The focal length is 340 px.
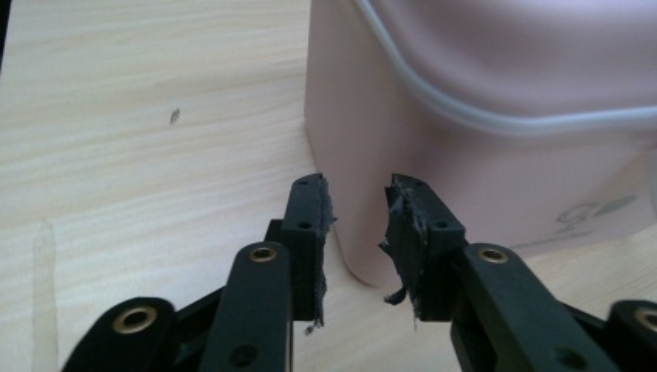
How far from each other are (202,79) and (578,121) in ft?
0.845

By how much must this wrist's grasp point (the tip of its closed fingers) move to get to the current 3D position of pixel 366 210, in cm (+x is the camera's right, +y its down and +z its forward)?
(0.7, 0.3, 3.3)

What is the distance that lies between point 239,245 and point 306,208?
0.392ft

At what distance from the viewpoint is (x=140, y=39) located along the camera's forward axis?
29.6 centimetres

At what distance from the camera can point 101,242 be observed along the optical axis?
0.604 feet

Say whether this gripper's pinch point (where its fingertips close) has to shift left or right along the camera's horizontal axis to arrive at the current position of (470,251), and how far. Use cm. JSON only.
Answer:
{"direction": "right", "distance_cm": 2.1}

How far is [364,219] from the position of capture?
0.506 feet

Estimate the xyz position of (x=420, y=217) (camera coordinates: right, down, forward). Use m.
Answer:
(0.022, 0.008, 0.080)

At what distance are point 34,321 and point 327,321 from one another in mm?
140

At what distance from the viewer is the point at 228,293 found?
61mm

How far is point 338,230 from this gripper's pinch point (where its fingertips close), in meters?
0.083

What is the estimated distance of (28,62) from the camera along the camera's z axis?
26.2 centimetres

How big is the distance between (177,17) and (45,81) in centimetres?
12.9

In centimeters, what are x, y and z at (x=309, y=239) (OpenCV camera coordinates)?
(-0.4, 1.2, 7.7)

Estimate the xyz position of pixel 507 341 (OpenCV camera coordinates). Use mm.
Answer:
(29, 25, 53)

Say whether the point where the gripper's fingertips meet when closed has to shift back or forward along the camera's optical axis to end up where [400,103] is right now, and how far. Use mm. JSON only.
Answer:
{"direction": "back", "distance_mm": 27}

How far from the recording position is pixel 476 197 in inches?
4.16

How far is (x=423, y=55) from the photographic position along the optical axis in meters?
0.080

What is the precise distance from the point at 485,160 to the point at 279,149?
15.8 cm

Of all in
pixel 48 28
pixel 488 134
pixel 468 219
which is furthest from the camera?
pixel 48 28

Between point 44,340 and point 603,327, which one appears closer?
point 603,327

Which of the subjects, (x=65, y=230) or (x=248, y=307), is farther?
(x=65, y=230)

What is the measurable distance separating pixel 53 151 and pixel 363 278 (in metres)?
0.213

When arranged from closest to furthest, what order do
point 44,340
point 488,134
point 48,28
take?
point 488,134 → point 44,340 → point 48,28

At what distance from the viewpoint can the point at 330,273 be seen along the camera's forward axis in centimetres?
19.0

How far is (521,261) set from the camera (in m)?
0.069

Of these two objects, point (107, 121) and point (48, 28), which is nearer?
point (107, 121)
